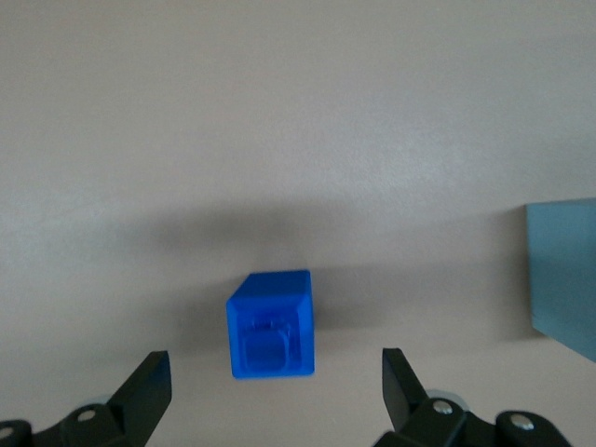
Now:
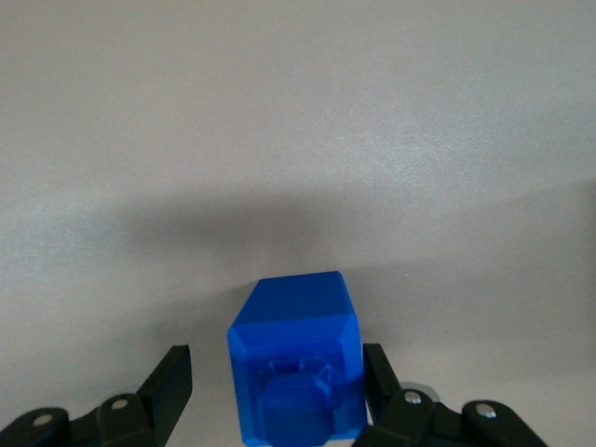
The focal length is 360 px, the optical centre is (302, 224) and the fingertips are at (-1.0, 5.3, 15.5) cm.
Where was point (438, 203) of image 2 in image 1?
[381, 224]
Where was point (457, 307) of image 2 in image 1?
[393, 299]
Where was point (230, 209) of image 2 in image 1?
[231, 220]
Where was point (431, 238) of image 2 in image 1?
[376, 249]
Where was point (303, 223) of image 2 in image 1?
[284, 233]
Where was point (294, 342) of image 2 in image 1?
[268, 309]
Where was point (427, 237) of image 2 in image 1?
[373, 248]
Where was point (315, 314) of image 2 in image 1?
[284, 294]
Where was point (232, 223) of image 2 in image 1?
[232, 231]
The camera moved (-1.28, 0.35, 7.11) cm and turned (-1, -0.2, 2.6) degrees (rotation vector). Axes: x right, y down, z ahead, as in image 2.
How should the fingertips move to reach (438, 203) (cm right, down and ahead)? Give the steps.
Match in image 1: (381, 224)
Lens distortion: small
Corrected for the turn = (381, 224) rotated by (1, 0.2, -2.6) degrees = (382, 214)
Parallax in x = 382 - 438 = -56 px
Pixels from centre = 382 - 302 = 80 px
Depth = (focal length * move right - pixels from centre * move ahead) / parallax = (360 * (-1.28) - 80 * 7.11) / (-56) = (-460.8 - 568.8) / (-56) = -1029.6 / (-56) = 18.4 cm
Right of the camera = (x - centre x) * depth / focal length = (438 - 302) * 18.4 / 360 = 7.0 cm
Down from the camera = (y - centre y) * depth / focal length = (203 - 224) * 18.4 / 360 = -1.1 cm
Offset = (right, down, depth) - fingertips = (7.0, -1.1, 18.4) - (-1.0, 5.3, 15.5) = (8.0, -6.4, 2.9) cm
Between the fingers? no
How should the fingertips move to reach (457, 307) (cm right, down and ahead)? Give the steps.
Match in image 1: (393, 299)
Lens distortion: small
Corrected for the turn = (393, 299) rotated by (1, 0.2, -2.6) degrees = (397, 288)
Parallax in x = 397 - 457 = -60 px
Pixels from centre = 397 - 302 = 95 px
Depth = (focal length * move right - pixels from centre * move ahead) / parallax = (360 * (-1.28) - 95 * 7.11) / (-60) = (-460.8 - 675.45) / (-60) = -1136.25 / (-60) = 18.9 cm
Right of the camera ≈ 8.3 cm
Down from the camera ≈ 4.5 cm
Offset = (right, down, depth) - fingertips = (8.3, 4.5, 18.9) - (-1.0, 5.3, 15.5) = (9.3, -0.8, 3.4) cm
Between the fingers? no
